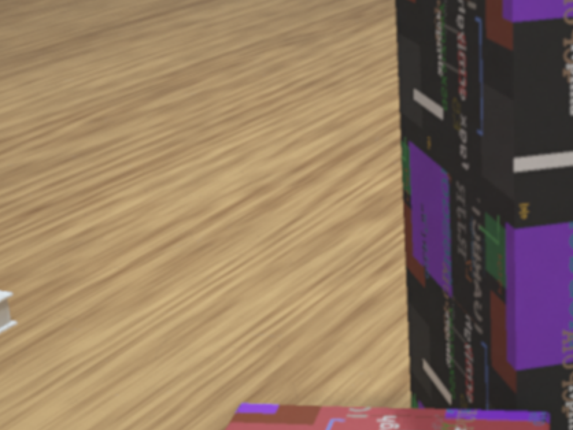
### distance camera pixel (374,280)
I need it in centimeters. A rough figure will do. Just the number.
59

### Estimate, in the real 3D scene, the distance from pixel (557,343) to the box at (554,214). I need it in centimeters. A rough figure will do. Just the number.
3

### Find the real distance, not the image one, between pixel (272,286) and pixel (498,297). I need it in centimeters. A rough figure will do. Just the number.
30

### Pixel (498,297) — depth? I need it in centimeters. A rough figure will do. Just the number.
29

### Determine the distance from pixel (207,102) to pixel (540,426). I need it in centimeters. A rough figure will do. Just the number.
70

